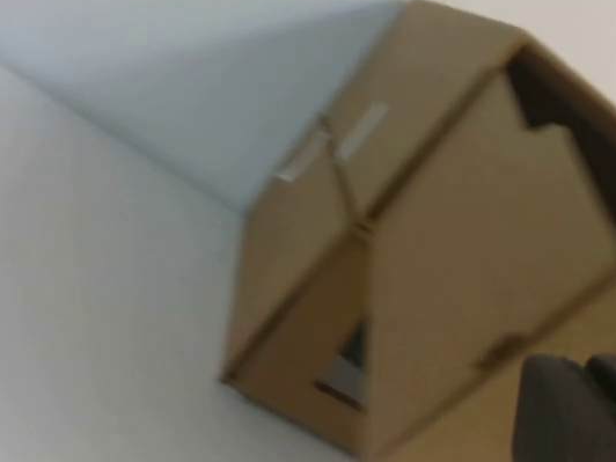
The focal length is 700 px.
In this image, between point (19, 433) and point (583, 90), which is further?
point (583, 90)

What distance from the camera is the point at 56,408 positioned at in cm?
35.8

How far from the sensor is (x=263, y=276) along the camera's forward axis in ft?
1.740

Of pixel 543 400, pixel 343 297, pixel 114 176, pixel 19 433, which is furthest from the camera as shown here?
pixel 114 176

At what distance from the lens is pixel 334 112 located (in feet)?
2.164

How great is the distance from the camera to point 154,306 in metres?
0.495

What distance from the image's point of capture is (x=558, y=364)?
0.367ft

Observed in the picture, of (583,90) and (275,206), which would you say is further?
(275,206)

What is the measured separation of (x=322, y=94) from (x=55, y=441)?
0.444m

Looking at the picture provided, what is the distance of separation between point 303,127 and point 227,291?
20.0 cm

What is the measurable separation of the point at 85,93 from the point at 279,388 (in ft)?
1.219

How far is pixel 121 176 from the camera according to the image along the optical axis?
25.40 inches

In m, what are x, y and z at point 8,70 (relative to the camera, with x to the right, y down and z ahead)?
(-0.285, -0.153, 0.680)

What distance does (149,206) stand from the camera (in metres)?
0.630

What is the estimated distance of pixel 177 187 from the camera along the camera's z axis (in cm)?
71.0

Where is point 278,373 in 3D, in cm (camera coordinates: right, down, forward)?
(-2.0, 9.5, 46.5)

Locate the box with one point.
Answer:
(464, 249)

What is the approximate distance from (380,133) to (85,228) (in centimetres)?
23.0
